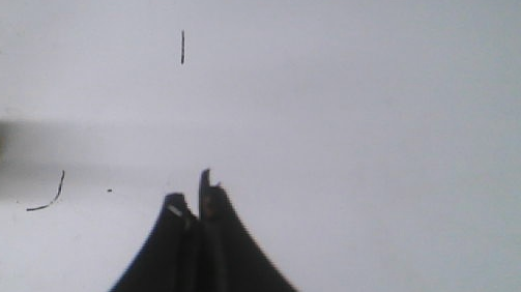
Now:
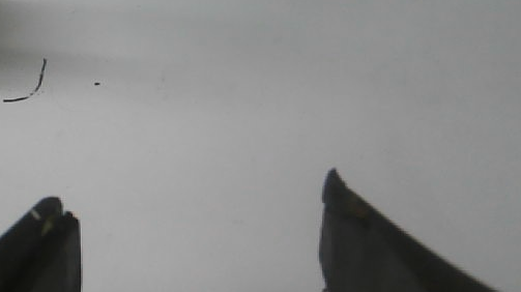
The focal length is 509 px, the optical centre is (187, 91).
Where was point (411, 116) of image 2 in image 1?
[395, 209]
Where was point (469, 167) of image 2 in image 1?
[454, 254]
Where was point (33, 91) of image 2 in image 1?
[53, 200]
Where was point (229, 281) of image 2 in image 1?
out of view
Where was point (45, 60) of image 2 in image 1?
[63, 172]
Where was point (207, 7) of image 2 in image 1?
[205, 119]
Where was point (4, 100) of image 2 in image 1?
[27, 209]
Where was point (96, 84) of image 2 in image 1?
[109, 191]
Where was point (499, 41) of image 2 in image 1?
[468, 138]
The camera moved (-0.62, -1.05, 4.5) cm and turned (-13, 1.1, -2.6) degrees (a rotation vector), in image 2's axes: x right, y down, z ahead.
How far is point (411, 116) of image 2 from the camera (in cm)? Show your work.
In image 1: (395, 209)
Lens distortion: small
Without the rotation = (395, 209) rotated by (13, -1.1, 2.6) degrees = (375, 100)
Disparity in x = 375 - 411 = -36 px
Pixels from centre = 375 - 187 = 188 px
Depth = (focal length * move right - pixels from centre * move ahead) / disparity = (509 * (-0.62) - 188 * 4.5) / (-36) = (-315.58 - 846) / (-36) = -1161.58 / (-36) = 32.3 cm
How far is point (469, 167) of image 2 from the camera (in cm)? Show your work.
In image 1: (454, 254)
Lens distortion: small
Without the rotation = (454, 254) rotated by (13, -1.1, 2.6) degrees = (425, 143)
Disparity in x = 425 - 469 = -44 px
Pixels from centre = 425 - 187 = 238 px
Depth = (focal length * move right - pixels from centre * move ahead) / disparity = (509 * (-0.62) - 238 * 4.5) / (-44) = (-315.58 - 1071) / (-44) = -1386.58 / (-44) = 31.5 cm
